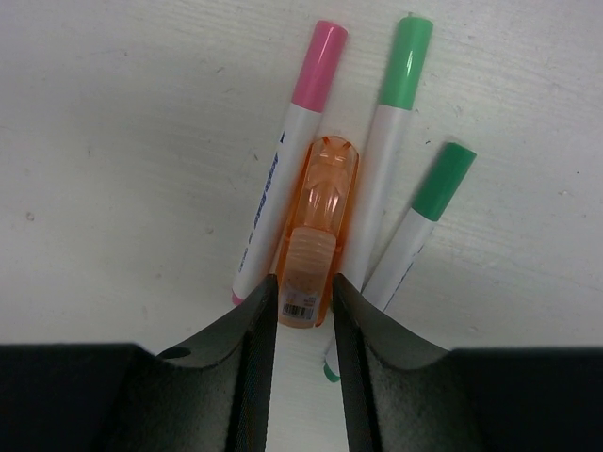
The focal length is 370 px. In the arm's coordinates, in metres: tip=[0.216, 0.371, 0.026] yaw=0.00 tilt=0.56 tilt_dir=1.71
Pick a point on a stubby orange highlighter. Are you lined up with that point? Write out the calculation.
Stubby orange highlighter: at (321, 203)
Where the gripper would land: (306, 270)
Offset right in the image ≈ 0.006 m
Offset up in the image ≈ 0.028 m
Image right, in the arm's axes = (cos(yaw), sin(yaw)) = (cos(0.00), sin(0.00)) = (1.000, 0.000)
Image up, in the arm's axes = (-sin(yaw), cos(yaw)) = (0.000, 1.000)
Move = offset right × image right + offset up × image up = 0.006 × (1.000, 0.000) + 0.028 × (0.000, 1.000) = (0.006, 0.028) m
Goal = tip + move = (0.216, 0.371) + (0.006, 0.028) = (0.222, 0.399) m
Length of the move = √(0.006² + 0.028²) = 0.029 m
Lined up (within 0.02 m)? 0.029 ≥ 0.02, so no
